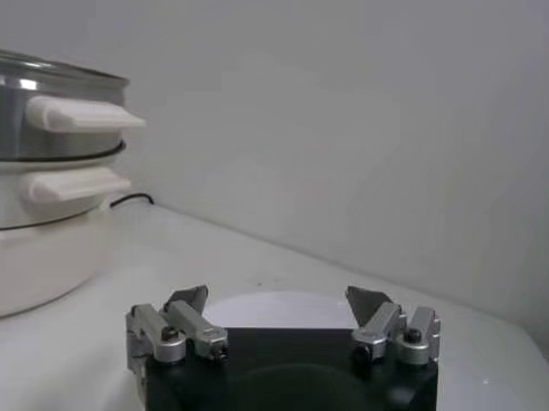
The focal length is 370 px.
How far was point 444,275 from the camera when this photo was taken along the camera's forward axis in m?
0.567

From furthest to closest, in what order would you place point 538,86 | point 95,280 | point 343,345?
point 538,86 → point 95,280 → point 343,345

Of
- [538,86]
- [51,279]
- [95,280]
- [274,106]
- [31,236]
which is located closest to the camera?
[31,236]

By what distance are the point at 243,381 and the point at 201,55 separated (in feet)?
1.907

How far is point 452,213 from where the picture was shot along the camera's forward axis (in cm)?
54.4

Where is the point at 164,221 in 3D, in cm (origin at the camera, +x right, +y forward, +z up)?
(-18.9, 62.4, -2.8)

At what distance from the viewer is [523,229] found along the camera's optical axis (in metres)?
0.521

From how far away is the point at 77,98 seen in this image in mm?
300

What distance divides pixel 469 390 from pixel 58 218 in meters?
0.437

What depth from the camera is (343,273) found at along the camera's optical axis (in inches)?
23.19

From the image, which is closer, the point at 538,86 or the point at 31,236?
the point at 31,236

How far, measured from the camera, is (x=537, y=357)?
47.3 centimetres

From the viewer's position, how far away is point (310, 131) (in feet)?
1.899

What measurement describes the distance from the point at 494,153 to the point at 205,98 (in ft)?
1.471

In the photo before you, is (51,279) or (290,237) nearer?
(51,279)

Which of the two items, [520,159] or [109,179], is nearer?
[109,179]

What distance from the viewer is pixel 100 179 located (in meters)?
0.328

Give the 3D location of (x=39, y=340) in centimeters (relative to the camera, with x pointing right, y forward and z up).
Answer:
(-20.5, 30.8, -11.7)

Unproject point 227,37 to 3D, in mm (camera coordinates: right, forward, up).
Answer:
(-77, 588, 272)

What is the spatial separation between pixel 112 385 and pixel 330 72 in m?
0.484

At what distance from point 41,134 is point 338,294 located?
401 mm

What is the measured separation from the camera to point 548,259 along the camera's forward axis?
52.0 cm

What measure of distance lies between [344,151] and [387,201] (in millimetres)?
101
